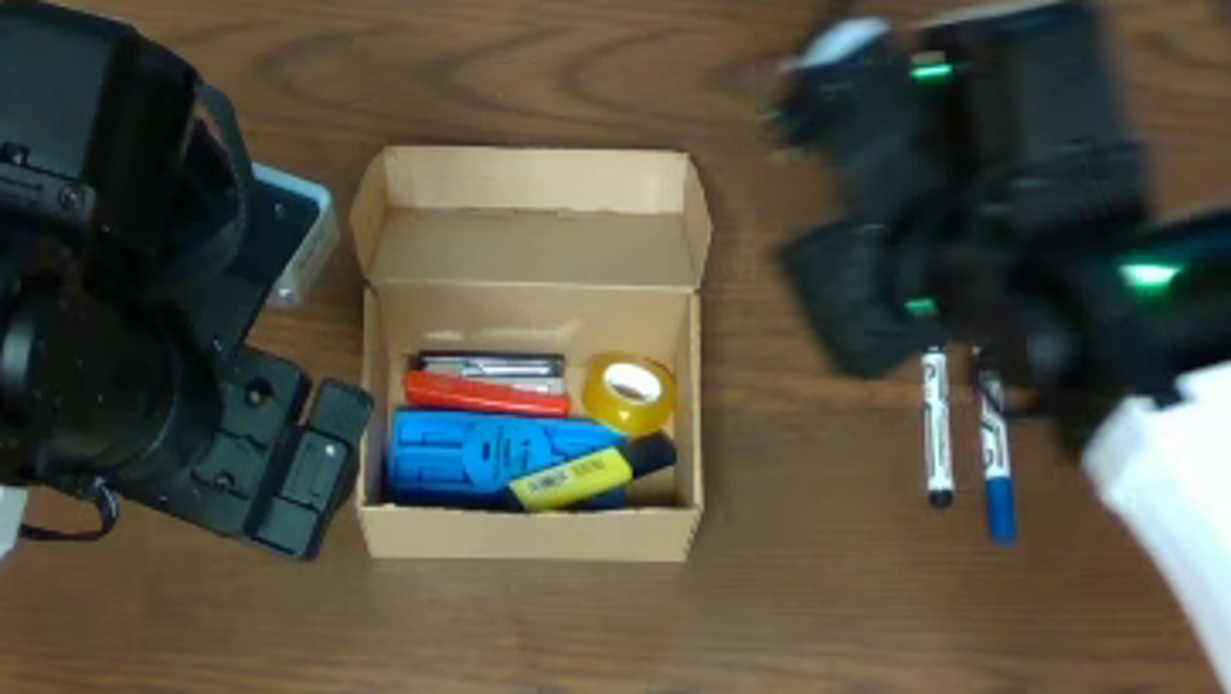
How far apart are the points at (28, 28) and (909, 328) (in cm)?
38.3
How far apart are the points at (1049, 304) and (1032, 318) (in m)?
0.007
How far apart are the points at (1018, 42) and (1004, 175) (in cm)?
4.4
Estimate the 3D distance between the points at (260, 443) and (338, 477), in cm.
3.2
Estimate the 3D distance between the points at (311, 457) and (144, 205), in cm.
12.4
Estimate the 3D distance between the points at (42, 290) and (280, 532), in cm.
18.5
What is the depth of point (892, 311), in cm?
65.0
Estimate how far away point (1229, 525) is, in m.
0.455
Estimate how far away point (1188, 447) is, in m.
0.462
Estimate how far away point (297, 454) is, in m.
0.554
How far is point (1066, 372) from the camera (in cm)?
49.4
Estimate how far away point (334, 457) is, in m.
0.551
